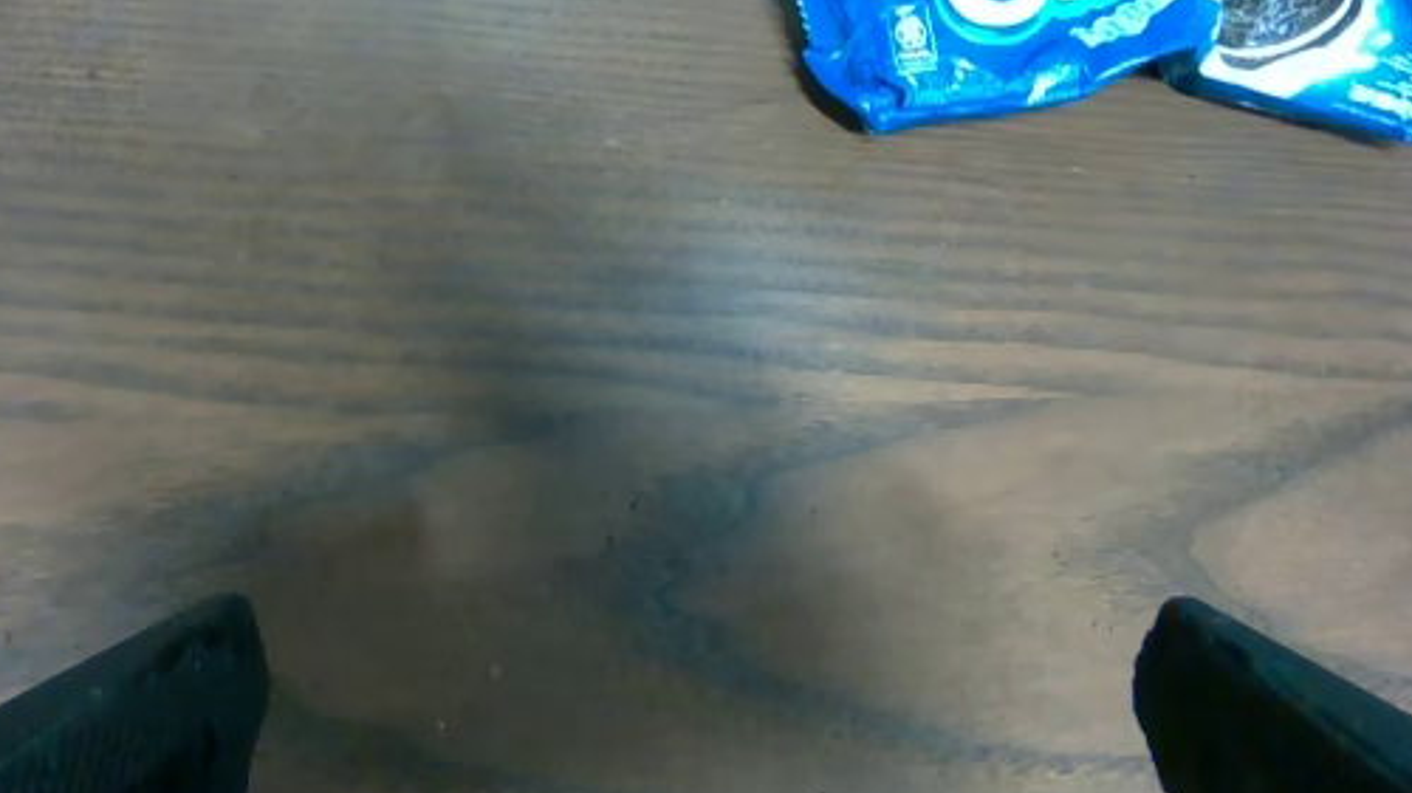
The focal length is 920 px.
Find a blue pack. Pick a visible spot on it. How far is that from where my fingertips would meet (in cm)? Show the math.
Where the fingertips would meet: at (686, 648), depth: about 9.5 cm
Blue pack: at (981, 21), depth: about 21.7 cm
Forward = object depth - fingertip depth = 21.7 - 9.5 = 12.2 cm
Right of the fingertips: about 6.9 cm
Down from the fingertips: about -10.6 cm
Straight-line distance = sqrt(forward^2 + right^2 + down^2) = sqrt(12.2^2 + 6.9^2 + (-10.6)^2) = 17.6 cm
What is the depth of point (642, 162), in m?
0.212
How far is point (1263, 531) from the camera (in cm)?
20.0
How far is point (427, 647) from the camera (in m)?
0.162
